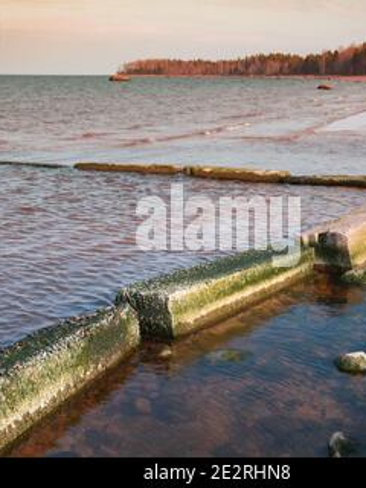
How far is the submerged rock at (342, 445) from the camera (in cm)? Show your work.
Endpoints: (327, 446), (354, 446)
Physical size ≈ 24.2 cm
Size in the image = 354 - 327 = 27 px
Focal length ≈ 640 px
Distance = focal length · physical size / size in the image = 640 · 24.2 / 27 = 573.6 cm
